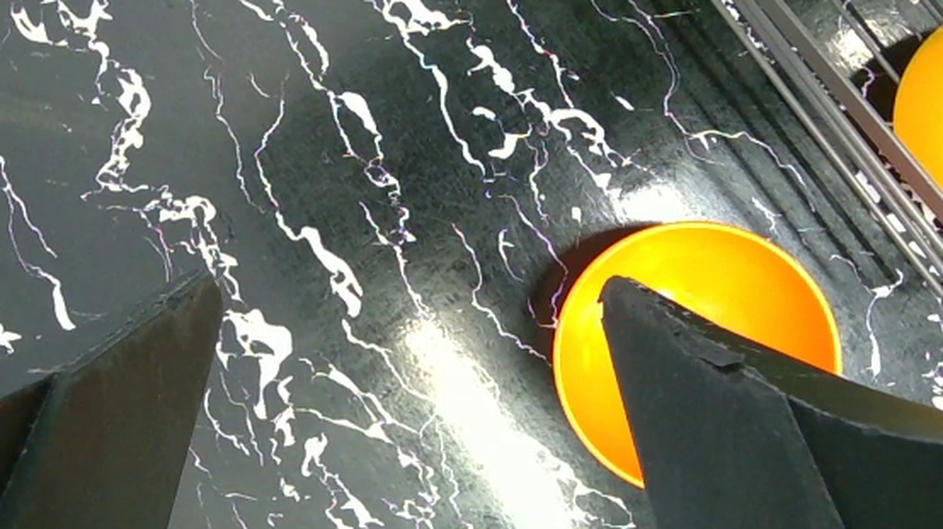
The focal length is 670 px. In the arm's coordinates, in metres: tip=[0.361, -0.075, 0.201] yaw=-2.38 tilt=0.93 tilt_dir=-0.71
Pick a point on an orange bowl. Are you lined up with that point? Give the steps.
Orange bowl: at (722, 273)
Going straight down, the gripper lands at: (463, 262)
Gap right in the picture ≈ 0.117 m
Gap up in the picture ≈ -0.002 m
Picture right, in the arm's axes = (cos(yaw), sin(yaw)) = (cos(-2.38), sin(-2.38)) = (-0.724, -0.690)
Picture up, in the arm's axes = (-sin(yaw), cos(yaw)) = (0.690, -0.724)
Move = gap right * picture right + gap up * picture up = 0.117 * (-0.724, -0.690) + (-0.002) * (0.690, -0.724) = (-0.086, -0.079) m
Goal = tip + move = (0.361, -0.075) + (-0.086, -0.079) = (0.275, -0.154) m
Length of the move = sqrt((-0.086)^2 + (-0.079)^2) = 0.117 m
Lined up (within 0.02 m)? 0.117 >= 0.02, so no
